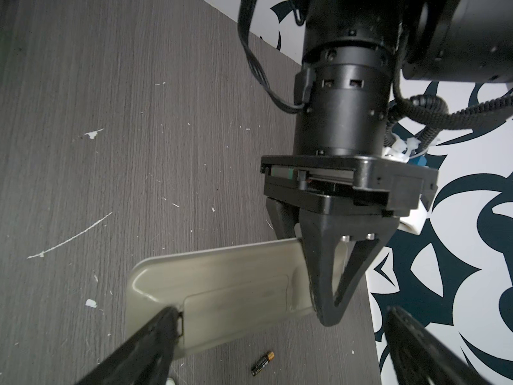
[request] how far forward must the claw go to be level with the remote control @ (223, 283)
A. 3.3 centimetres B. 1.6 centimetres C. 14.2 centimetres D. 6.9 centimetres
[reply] B.
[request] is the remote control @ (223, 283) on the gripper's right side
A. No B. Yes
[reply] A.
